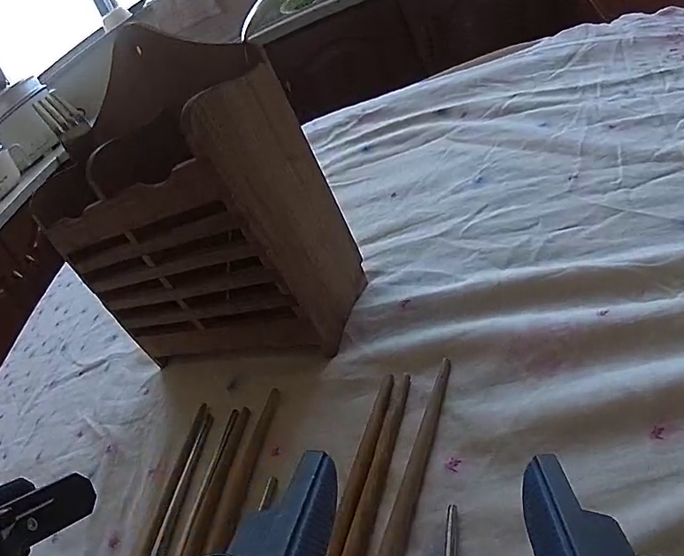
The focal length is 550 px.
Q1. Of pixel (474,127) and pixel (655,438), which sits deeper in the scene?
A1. Pixel (474,127)

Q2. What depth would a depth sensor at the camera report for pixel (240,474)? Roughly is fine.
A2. Roughly 23 cm

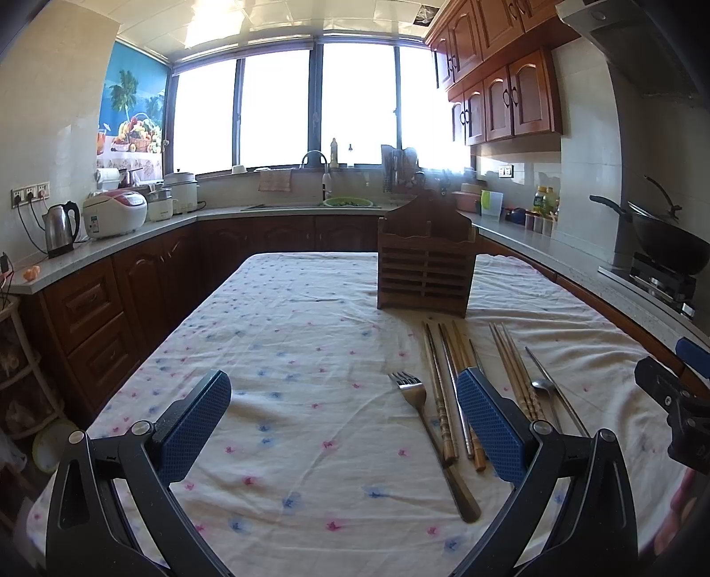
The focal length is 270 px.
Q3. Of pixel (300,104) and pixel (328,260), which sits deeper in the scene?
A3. Pixel (300,104)

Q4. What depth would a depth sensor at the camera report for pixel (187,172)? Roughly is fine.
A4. Roughly 157 cm

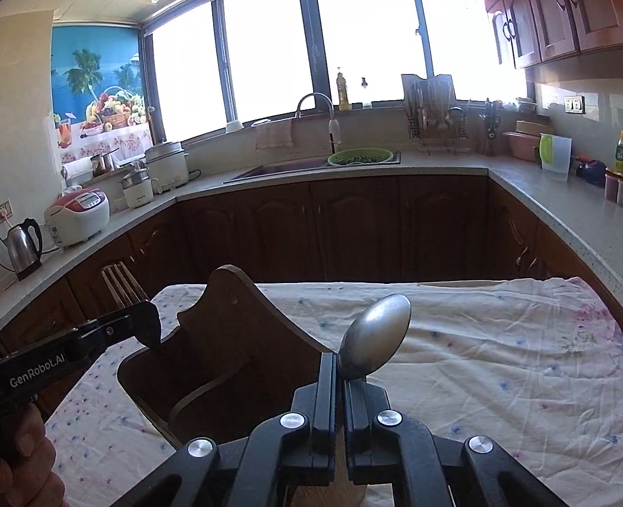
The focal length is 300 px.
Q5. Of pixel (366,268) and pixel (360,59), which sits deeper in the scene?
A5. Pixel (360,59)

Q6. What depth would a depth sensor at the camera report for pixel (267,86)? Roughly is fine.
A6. Roughly 174 cm

